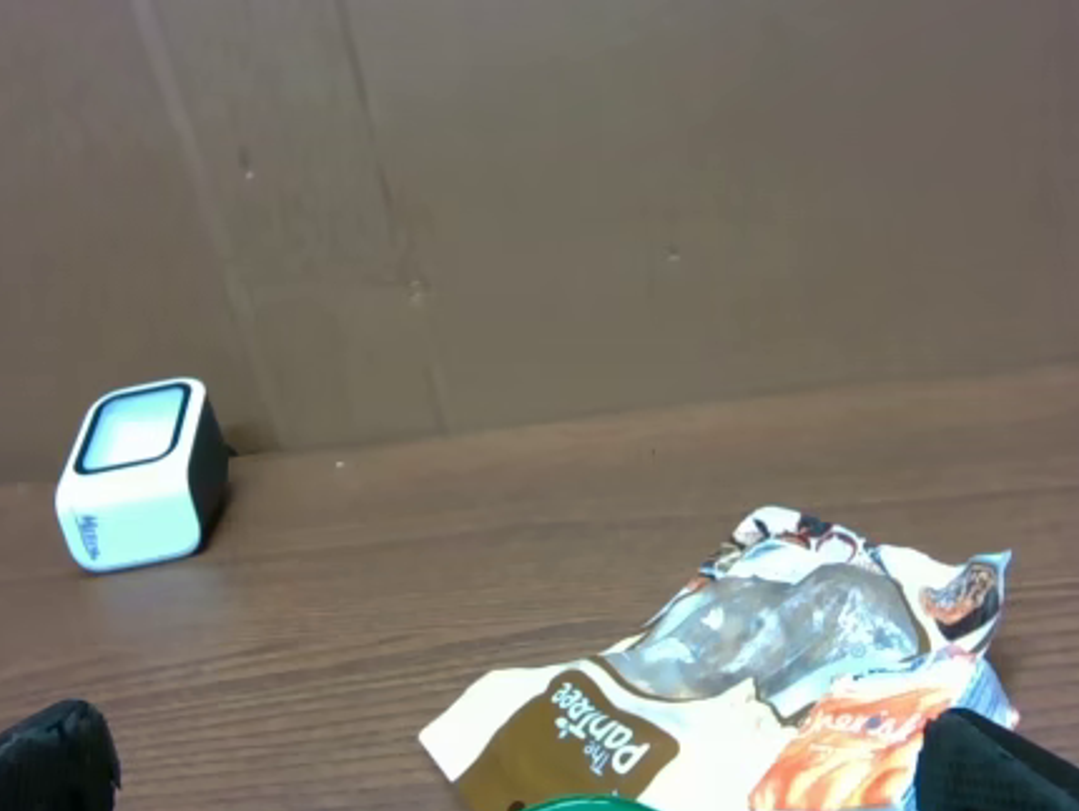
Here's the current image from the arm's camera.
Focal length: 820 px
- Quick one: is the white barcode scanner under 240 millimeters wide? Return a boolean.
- true
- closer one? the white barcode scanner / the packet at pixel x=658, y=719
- the packet
